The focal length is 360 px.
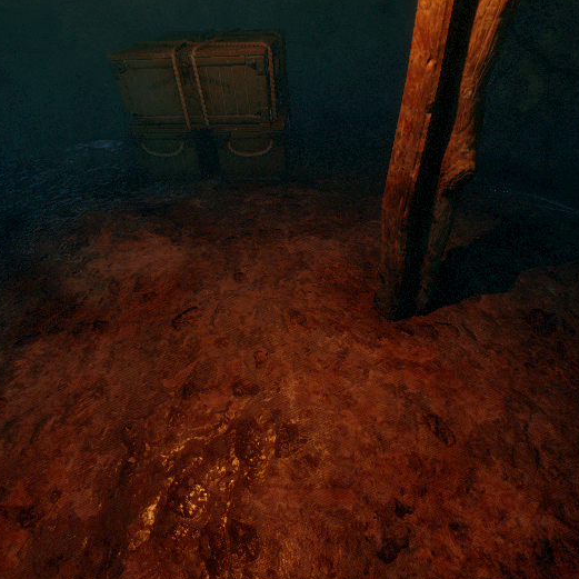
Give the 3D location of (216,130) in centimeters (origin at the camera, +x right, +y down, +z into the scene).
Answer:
(-100, -218, 476)

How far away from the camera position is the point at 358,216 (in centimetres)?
442

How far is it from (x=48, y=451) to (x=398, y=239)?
2.76m

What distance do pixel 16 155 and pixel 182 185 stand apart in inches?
166

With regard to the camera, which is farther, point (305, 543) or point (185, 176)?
point (185, 176)

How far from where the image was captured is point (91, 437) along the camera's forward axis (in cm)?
247

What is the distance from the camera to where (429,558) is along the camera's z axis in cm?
190

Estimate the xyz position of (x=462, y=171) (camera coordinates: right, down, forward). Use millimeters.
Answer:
(1073, -734, 2168)

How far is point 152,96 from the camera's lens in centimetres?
462

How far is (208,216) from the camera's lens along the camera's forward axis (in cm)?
460

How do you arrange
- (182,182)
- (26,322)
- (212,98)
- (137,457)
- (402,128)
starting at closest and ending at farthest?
(402,128)
(137,457)
(26,322)
(212,98)
(182,182)

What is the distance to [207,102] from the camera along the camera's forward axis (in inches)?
181

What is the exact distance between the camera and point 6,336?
3229 millimetres

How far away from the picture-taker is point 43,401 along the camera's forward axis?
2.64 metres

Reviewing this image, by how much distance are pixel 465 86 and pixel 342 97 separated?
6047mm

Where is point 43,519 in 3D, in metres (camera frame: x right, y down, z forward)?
(-1.42, 1.32, 2.12)

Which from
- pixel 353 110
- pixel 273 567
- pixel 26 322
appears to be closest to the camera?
pixel 273 567

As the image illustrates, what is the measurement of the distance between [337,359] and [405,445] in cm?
75

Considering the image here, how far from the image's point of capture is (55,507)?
7.08ft

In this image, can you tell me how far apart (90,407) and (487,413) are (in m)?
2.80

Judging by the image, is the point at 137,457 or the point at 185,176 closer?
the point at 137,457

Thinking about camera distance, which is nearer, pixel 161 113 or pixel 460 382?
pixel 460 382

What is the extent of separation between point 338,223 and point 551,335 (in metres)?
2.39
